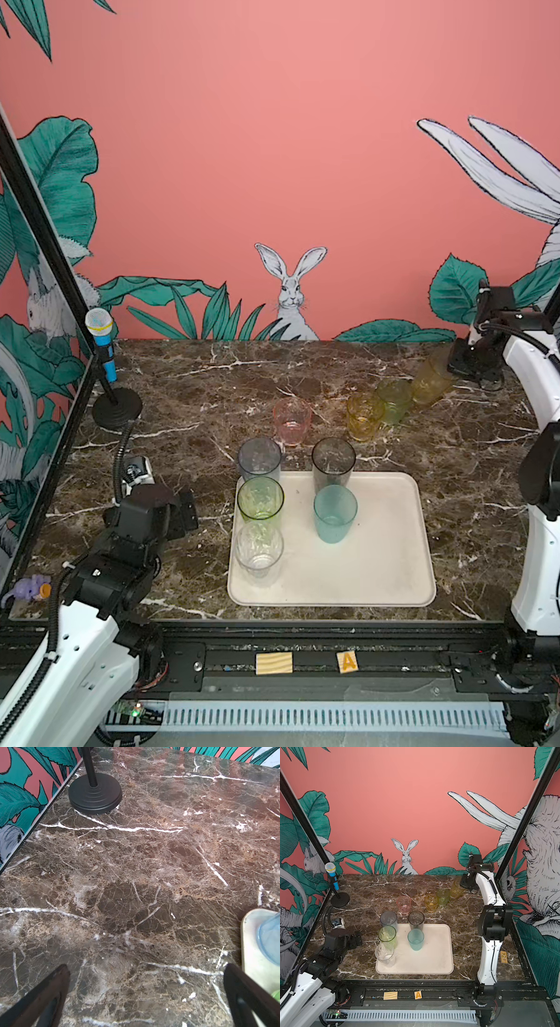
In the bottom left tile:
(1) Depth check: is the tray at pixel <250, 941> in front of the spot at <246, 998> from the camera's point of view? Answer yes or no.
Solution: No.
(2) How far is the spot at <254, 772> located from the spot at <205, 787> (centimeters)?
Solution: 16.0 cm.
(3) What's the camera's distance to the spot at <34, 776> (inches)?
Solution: 13.7 in.
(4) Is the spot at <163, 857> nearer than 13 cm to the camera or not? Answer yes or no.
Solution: No.
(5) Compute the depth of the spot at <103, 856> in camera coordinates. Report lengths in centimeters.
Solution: 28.4 cm.
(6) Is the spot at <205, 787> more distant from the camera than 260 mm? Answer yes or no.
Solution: Yes.
